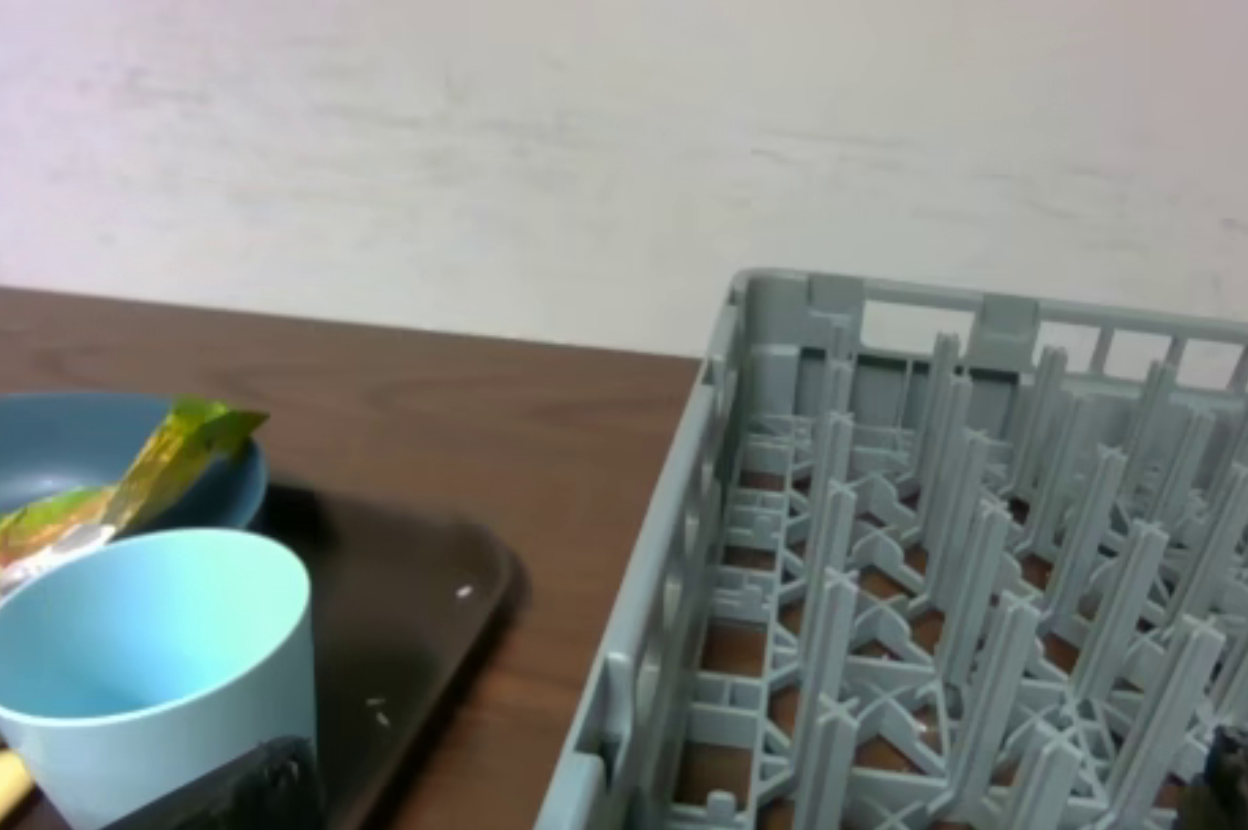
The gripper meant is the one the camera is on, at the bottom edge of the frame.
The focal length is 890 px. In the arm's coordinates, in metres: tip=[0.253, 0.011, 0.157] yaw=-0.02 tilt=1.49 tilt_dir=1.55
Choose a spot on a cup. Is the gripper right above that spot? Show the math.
Cup: pixel (140, 656)
Going straight down, the gripper lands: below the image
Error right in the image ≈ -0.171 m
Error up in the image ≈ 0.132 m
Image right, in the arm's axes = (cos(yaw), sin(yaw)) = (cos(-0.02), sin(-0.02)) = (1.000, -0.020)
Image up, in the arm's axes = (-sin(yaw), cos(yaw)) = (0.020, 1.000)
Move = error right * image right + error up * image up = -0.171 * (1.000, -0.020) + 0.132 * (0.020, 1.000) = (-0.168, 0.135) m
Goal = tip + move = (0.253, 0.011) + (-0.168, 0.135) = (0.085, 0.146) m
Length of the move = sqrt((-0.168)^2 + 0.135^2) = 0.216 m
Lined up (within 0.02 m)? 0.216 >= 0.02, so no
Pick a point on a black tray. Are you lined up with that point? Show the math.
Black tray: pixel (413, 571)
Going straight down, the gripper lands: below the image
Error right in the image ≈ -0.139 m
Error up in the image ≈ 0.255 m
Image right, in the arm's axes = (cos(yaw), sin(yaw)) = (cos(-0.02), sin(-0.02)) = (1.000, -0.020)
Image up, in the arm's axes = (-sin(yaw), cos(yaw)) = (0.020, 1.000)
Move = error right * image right + error up * image up = -0.139 * (1.000, -0.020) + 0.255 * (0.020, 1.000) = (-0.134, 0.258) m
Goal = tip + move = (0.253, 0.011) + (-0.134, 0.258) = (0.119, 0.269) m
Length of the move = sqrt((-0.134)^2 + 0.258^2) = 0.291 m
Lined up (within 0.02 m)? 0.291 >= 0.02, so no
